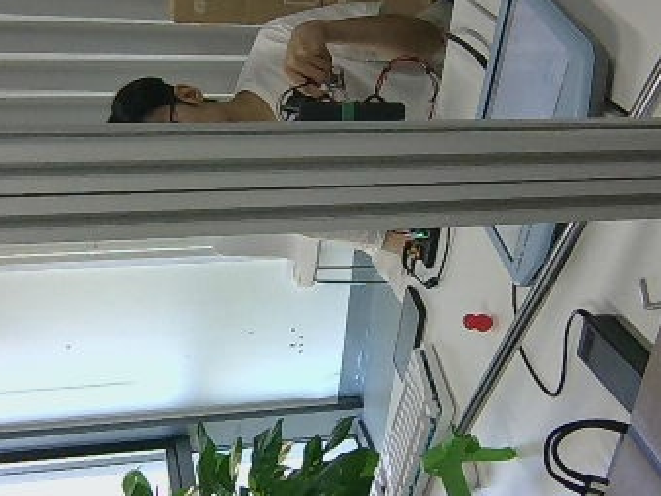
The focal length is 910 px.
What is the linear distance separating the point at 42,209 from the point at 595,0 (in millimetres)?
613

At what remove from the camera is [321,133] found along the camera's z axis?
51.5cm

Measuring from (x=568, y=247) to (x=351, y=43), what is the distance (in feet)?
2.445

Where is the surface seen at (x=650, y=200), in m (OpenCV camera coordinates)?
(0.204, -0.031, 0.585)

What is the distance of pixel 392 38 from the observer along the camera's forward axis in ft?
4.923

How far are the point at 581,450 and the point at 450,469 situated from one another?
0.201 metres

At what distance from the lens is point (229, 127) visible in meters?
0.511

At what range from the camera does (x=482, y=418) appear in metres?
1.202

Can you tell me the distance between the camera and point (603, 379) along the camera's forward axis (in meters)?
0.851

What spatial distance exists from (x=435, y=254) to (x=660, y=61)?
2.067ft

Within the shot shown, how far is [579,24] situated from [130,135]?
1.744 feet

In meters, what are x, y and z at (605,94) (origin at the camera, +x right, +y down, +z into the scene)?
(0.258, -0.144, 0.860)

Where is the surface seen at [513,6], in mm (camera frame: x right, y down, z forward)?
(198, -262, 987)

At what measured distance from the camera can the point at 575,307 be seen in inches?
37.44

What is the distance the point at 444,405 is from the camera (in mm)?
1285

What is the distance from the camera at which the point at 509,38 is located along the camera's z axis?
1.003m

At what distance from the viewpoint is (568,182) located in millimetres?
561
